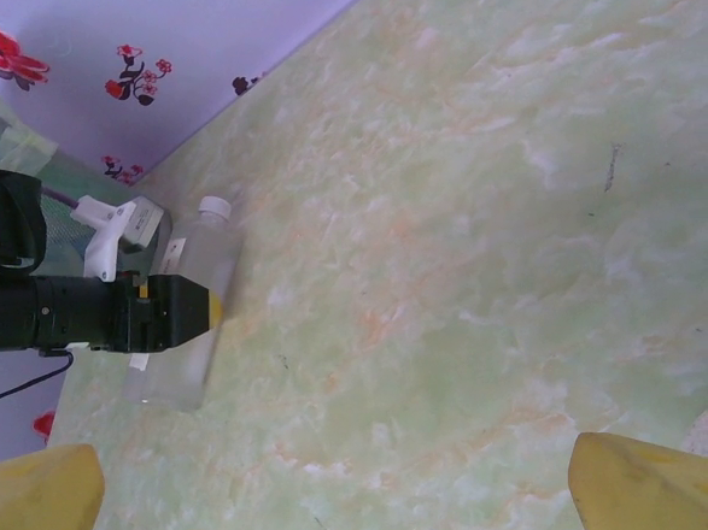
The along-axis distance from the fingertips to the small bottle works out to 33.8 centimeters.
